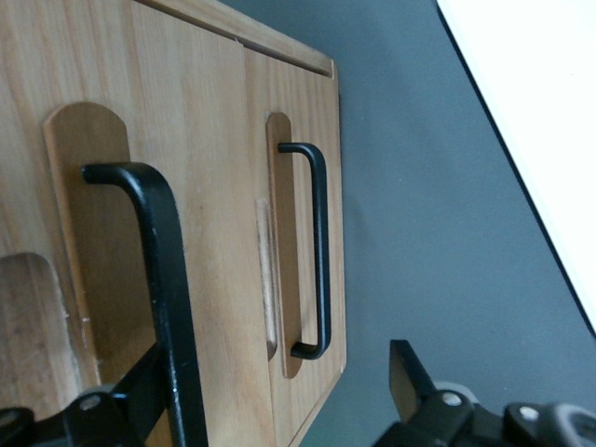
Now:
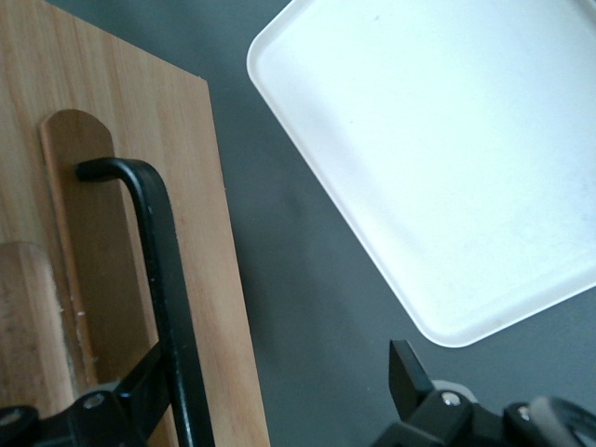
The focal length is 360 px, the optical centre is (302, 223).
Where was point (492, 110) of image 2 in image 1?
out of view
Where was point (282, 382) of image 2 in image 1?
hidden
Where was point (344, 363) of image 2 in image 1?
[480, 357]
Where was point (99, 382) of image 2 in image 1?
moved
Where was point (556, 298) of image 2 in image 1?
out of view
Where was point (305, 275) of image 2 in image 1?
[456, 255]
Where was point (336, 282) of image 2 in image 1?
[495, 270]
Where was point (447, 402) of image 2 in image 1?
on the gripper
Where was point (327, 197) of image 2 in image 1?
[509, 170]
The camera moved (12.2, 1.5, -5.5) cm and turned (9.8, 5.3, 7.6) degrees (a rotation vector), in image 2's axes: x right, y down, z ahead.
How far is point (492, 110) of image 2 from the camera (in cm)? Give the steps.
Match in image 1: out of view, so can't triangulate
Depth ≈ 32.6 cm
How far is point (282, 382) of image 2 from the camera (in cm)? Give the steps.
Match in image 1: hidden, so can't triangulate
Depth ≈ 43.9 cm
